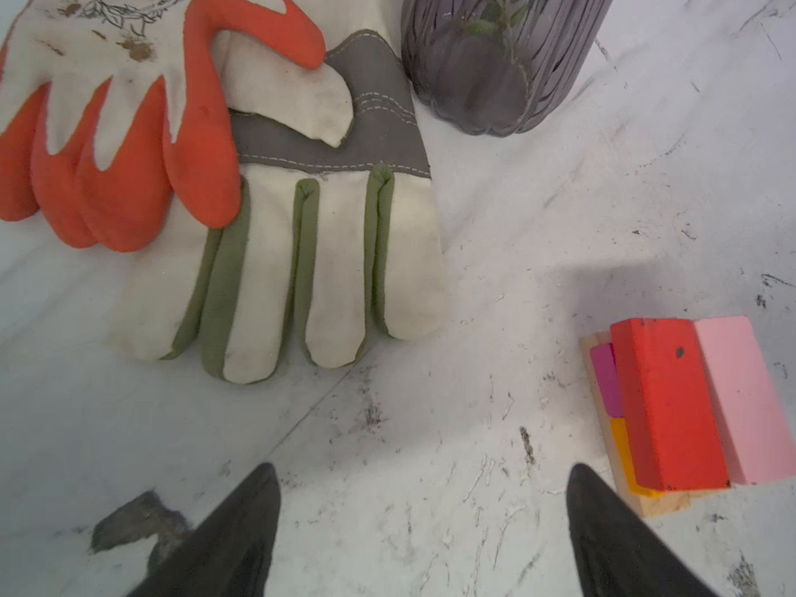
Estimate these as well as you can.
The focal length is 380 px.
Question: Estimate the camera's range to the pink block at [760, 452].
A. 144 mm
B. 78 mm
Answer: A. 144 mm

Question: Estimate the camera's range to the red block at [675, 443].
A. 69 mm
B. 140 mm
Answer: B. 140 mm

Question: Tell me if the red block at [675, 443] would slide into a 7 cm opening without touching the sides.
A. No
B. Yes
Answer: B. Yes

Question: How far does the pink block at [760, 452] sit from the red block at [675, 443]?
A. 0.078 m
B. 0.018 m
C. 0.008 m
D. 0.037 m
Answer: D. 0.037 m

